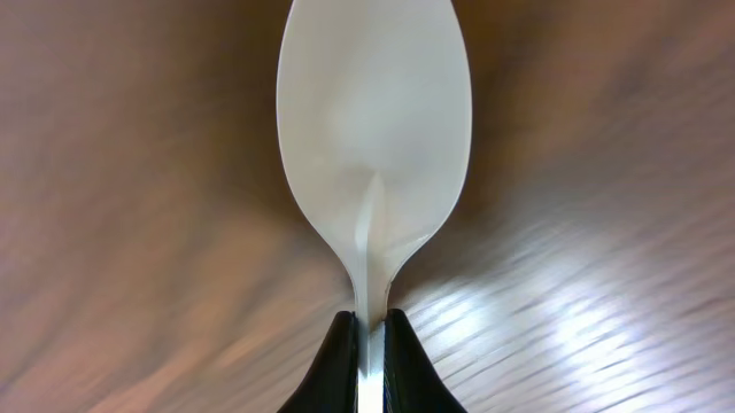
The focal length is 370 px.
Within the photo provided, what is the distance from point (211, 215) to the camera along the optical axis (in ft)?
0.36

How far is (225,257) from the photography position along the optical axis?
0.12 meters

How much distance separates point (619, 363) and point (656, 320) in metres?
0.01

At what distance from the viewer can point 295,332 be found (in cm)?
12.0

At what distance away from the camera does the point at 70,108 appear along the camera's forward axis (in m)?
0.11

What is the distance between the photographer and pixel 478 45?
0.262ft

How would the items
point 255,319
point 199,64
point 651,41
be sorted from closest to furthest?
1. point 651,41
2. point 199,64
3. point 255,319

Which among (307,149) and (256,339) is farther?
(256,339)

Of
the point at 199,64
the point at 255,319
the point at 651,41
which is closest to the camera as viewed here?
the point at 651,41

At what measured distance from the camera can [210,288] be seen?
12.1 centimetres

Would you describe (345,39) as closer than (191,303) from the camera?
Yes

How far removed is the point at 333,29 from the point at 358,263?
0.189 feet

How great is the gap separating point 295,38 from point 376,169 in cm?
3.5

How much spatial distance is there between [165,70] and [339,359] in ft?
0.28

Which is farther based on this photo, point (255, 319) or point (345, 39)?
point (255, 319)

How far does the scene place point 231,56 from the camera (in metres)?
0.09

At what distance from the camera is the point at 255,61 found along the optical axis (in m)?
0.09

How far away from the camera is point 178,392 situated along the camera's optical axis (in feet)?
0.47

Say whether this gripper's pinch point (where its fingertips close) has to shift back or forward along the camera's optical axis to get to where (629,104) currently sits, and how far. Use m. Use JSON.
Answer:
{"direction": "back", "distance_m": 0.017}

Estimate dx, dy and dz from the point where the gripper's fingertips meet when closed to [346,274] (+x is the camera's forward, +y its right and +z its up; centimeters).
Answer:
(1.3, -0.5, 1.5)

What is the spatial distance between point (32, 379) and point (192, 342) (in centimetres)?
9.4

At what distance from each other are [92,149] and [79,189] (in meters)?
0.02

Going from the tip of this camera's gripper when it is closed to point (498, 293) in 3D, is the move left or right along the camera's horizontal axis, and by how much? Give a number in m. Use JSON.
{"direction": "right", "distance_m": 0.036}

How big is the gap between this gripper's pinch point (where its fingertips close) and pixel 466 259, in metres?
0.03

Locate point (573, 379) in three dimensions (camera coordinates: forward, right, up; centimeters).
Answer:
(10.3, 5.9, -4.9)

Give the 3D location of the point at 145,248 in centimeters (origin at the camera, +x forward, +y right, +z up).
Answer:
(12.1, -7.2, -1.4)

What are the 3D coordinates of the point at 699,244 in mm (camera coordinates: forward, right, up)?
(84, 76, -9)
